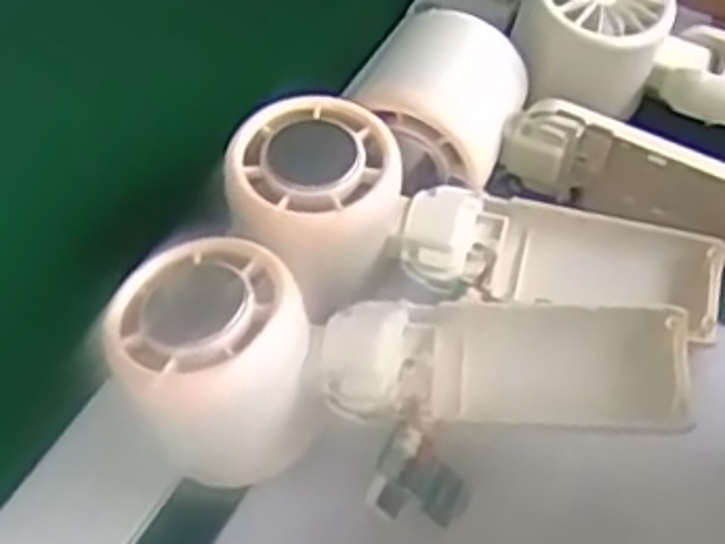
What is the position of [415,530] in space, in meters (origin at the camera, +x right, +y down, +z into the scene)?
(0.015, 0.073, 0.334)

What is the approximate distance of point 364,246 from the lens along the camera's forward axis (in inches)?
14.81

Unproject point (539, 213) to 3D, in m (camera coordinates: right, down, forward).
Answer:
(0.060, -0.020, 0.397)

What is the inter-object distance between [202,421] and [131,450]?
4.0 cm

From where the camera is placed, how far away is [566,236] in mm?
399

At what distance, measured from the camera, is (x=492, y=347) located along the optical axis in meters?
0.348

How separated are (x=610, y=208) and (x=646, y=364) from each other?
9.9cm

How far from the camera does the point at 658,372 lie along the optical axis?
337 millimetres

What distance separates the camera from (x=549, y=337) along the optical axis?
0.347m

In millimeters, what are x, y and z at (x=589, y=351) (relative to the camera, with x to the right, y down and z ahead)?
(67, 24, 344)

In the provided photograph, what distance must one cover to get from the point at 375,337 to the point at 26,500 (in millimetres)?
113

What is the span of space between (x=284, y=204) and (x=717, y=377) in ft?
0.489

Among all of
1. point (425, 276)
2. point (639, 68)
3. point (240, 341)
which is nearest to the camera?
point (240, 341)

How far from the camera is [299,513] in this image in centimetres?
34.2

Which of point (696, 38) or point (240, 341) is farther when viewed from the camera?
point (696, 38)

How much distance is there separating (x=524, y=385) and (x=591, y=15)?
0.496 feet

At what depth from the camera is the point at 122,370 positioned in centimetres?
33.3

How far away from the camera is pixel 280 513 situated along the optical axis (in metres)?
0.344

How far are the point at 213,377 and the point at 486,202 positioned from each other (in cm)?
12.1

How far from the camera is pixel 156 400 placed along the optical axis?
0.332 meters

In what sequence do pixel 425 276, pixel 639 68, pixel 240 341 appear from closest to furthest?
pixel 240 341
pixel 425 276
pixel 639 68

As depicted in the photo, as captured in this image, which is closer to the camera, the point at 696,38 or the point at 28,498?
the point at 28,498
